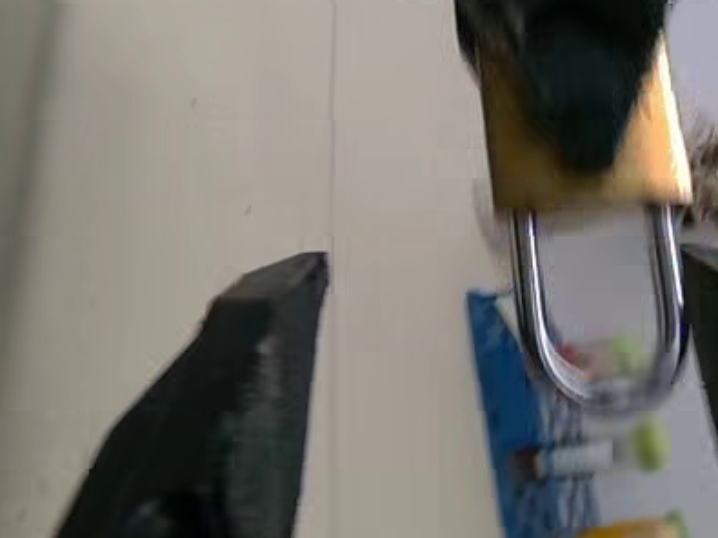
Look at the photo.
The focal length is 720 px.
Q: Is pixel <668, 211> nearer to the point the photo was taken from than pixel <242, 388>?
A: No.
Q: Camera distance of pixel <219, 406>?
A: 68 mm.
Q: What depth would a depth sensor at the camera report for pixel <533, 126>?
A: 88 mm.
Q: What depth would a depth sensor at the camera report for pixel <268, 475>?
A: 76 mm.
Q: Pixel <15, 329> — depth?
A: 212 mm.
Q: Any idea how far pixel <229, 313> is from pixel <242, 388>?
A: 12 mm.
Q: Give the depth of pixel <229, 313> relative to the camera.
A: 79 mm.
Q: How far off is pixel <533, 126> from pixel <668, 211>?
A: 23 mm.
